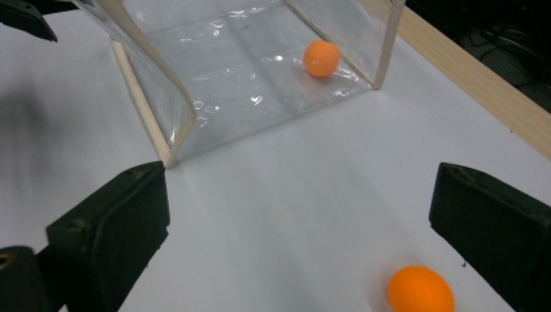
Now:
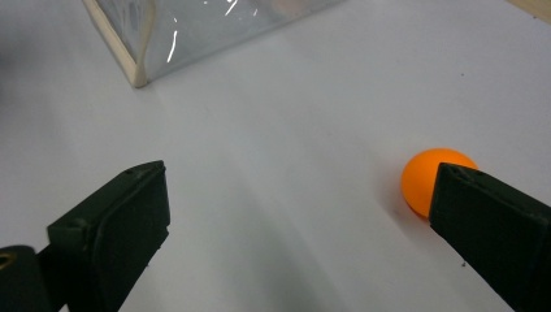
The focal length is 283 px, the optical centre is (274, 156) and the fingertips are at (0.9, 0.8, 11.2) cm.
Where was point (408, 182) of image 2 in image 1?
[395, 292]
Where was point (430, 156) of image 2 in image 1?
[415, 273]
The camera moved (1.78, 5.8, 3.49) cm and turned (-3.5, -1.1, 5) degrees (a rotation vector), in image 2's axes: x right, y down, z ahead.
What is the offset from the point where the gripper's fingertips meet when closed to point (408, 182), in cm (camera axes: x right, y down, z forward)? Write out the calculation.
Match in image 1: (395, 292)
Lens distortion: small
Corrected for the turn = (395, 292) rotated by (3.5, 1.1, -5) degrees = (409, 261)
Parallax in y = 261 - 182 = 79 px
Pixels from centre = 261 - 156 = 105 px
Depth = (focal length * move down - pixels from centre * move ahead) / parallax = (283 * 5.8 - 105 * 3.49) / 79 = (1641.4 - 366.45) / 79 = 1274.95 / 79 = 16.1 cm
Right of the camera = (x - centre x) * depth / focal length = (408 - 274) * 16.1 / 283 = 7.6 cm
Down from the camera = (y - centre y) * depth / focal length = (182 - 156) * 16.1 / 283 = 1.5 cm
From the fingertips = (right, down, depth) - fingertips = (7.6, 1.5, 16.1) - (0.9, 0.8, 11.2) = (6.7, 0.7, 4.9) cm
Between the fingers? no
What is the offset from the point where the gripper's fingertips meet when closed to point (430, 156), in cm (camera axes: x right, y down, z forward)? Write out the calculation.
Match in image 1: (415, 273)
Lens distortion: small
Corrected for the turn = (415, 273) rotated by (3.5, 1.1, -5) degrees = (428, 242)
Parallax in y = 242 - 156 = 86 px
Pixels from centre = 242 - 156 = 86 px
Depth = (focal length * move down - pixels from centre * move ahead) / parallax = (283 * 5.8 - 86 * 3.49) / 86 = (1641.4 - 300.14) / 86 = 1341.26 / 86 = 15.6 cm
Right of the camera = (x - centre x) * depth / focal length = (430 - 274) * 15.6 / 283 = 8.6 cm
Down from the camera = (y - centre y) * depth / focal length = (156 - 156) * 15.6 / 283 = 0.0 cm
From the fingertips = (right, down, depth) - fingertips = (8.6, 0.0, 15.6) - (0.9, 0.8, 11.2) = (7.7, -0.8, 4.4) cm
Between the fingers? no
